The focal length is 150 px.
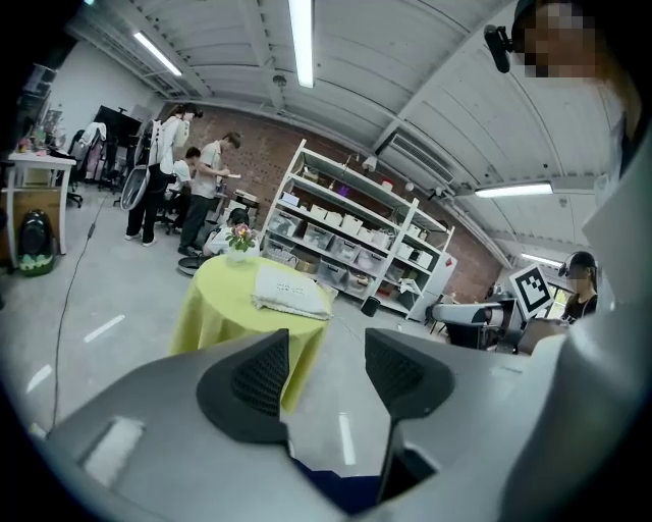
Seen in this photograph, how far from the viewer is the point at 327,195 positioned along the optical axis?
7.262ft

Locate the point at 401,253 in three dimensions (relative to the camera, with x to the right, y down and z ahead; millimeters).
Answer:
(1171, -48, 2339)

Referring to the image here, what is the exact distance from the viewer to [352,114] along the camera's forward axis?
2.00 m

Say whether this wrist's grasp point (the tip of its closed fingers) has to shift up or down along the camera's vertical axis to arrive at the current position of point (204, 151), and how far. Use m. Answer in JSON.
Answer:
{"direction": "up", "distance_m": 1.140}

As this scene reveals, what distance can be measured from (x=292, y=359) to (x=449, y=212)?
4052 mm

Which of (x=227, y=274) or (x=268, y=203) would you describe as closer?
(x=227, y=274)

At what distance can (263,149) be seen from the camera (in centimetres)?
238.0

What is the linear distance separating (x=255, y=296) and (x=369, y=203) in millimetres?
2772

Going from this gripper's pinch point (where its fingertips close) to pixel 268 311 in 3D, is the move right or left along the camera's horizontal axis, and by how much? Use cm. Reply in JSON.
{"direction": "left", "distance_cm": 17.3}

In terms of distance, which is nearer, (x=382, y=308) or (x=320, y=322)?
(x=320, y=322)

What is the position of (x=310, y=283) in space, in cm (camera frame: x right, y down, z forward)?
(-8.3, 12.3, 67.5)

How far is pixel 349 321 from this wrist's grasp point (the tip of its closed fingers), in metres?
1.91

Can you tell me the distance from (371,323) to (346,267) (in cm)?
90.2

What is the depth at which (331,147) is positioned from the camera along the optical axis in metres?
2.51

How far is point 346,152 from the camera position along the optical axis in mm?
2548

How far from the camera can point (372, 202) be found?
275.0cm

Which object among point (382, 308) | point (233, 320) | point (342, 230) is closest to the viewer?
point (233, 320)

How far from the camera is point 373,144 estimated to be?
249.0 centimetres

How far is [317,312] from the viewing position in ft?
1.52

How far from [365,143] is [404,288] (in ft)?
9.06

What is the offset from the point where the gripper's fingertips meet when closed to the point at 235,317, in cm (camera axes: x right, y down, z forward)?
(-22.4, 8.9, 20.3)

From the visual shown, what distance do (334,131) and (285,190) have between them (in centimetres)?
145.9

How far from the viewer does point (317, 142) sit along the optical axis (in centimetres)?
246.4

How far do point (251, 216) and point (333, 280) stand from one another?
1.71 m

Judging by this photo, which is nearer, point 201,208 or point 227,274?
point 227,274

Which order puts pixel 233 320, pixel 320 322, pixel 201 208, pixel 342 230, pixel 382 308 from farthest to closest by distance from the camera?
pixel 382 308 → pixel 342 230 → pixel 201 208 → pixel 320 322 → pixel 233 320

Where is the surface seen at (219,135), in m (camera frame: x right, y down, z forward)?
(-2.156, -2.396, 2.183)
